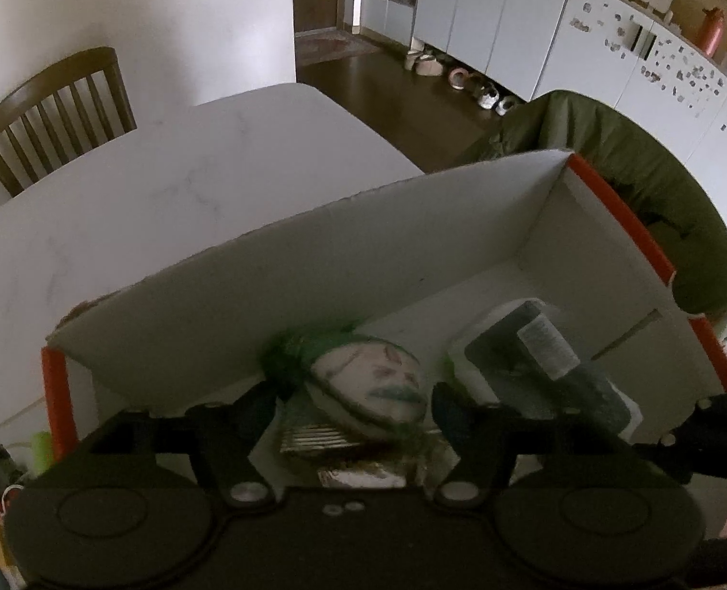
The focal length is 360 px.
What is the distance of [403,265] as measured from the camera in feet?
0.615

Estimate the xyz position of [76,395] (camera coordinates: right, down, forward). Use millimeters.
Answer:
(-104, 36, 94)

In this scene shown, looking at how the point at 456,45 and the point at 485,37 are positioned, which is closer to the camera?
the point at 485,37

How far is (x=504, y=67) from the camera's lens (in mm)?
1508

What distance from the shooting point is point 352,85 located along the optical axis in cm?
181.1

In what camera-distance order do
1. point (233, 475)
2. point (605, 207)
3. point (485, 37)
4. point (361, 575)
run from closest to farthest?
point (361, 575)
point (233, 475)
point (605, 207)
point (485, 37)

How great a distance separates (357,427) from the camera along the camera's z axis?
0.485 ft

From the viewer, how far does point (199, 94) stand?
2.974 feet

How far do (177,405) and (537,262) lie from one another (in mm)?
255

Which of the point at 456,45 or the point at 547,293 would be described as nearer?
the point at 547,293

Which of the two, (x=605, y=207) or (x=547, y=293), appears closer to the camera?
(x=605, y=207)

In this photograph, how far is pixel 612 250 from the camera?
0.170m

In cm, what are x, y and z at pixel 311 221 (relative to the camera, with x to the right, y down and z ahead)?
(-1.9, -2.7, 13.0)

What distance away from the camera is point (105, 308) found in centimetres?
10.3

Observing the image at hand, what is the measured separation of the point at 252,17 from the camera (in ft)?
2.586

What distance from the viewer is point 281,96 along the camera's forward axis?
36.2 centimetres

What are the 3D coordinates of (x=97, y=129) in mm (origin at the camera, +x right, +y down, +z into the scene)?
(-716, -456, 691)

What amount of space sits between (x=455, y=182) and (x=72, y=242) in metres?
0.319

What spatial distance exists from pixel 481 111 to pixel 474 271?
1934 millimetres

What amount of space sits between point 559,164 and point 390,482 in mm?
192

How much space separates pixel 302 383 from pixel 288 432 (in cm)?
3.0

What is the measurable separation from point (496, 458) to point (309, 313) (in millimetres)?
126

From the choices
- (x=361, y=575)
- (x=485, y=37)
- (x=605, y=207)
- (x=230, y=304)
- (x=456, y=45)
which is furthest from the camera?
(x=456, y=45)
